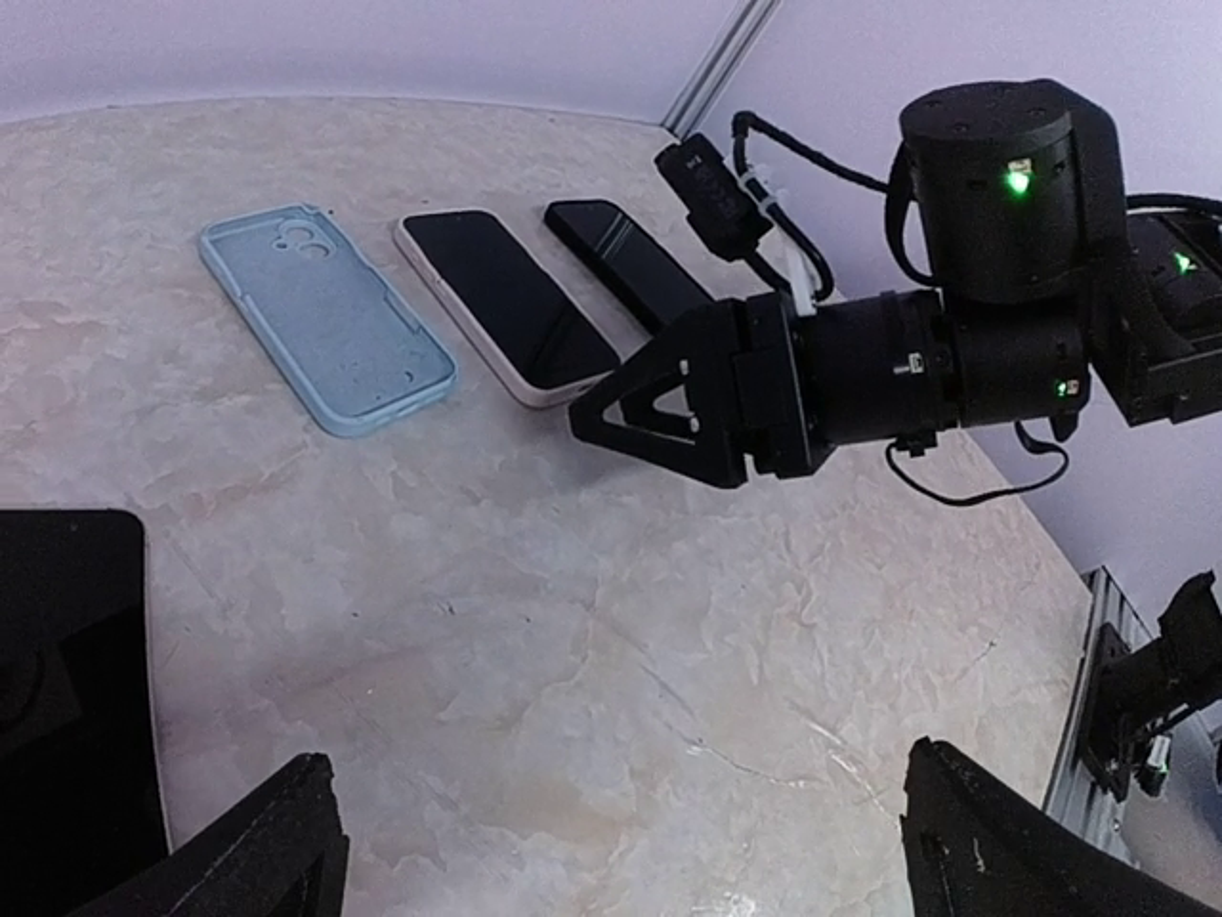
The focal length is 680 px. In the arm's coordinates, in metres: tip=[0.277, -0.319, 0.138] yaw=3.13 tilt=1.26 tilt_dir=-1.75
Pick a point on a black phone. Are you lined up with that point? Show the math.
Black phone: pixel (631, 264)
Spot straight below the gripper: (428, 880)
Offset right in the image ≈ 0.072 m
Offset up in the image ≈ 0.381 m
Image right, in the arm's axes = (cos(yaw), sin(yaw)) = (cos(3.13), sin(3.13)) = (-1.000, 0.012)
Image up, in the arm's axes = (-sin(yaw), cos(yaw)) = (-0.012, -1.000)
Move = offset right × image right + offset up × image up = 0.072 × (-1.000, 0.012) + 0.381 × (-0.012, -1.000) = (-0.077, -0.380) m
Target = tip + move = (0.277, -0.319) + (-0.077, -0.380) = (0.200, -0.699) m
Length of the move = √((-0.077)² + (-0.380)²) = 0.388 m
Lined up (within 0.02 m)? 0.388 ≥ 0.02, so no
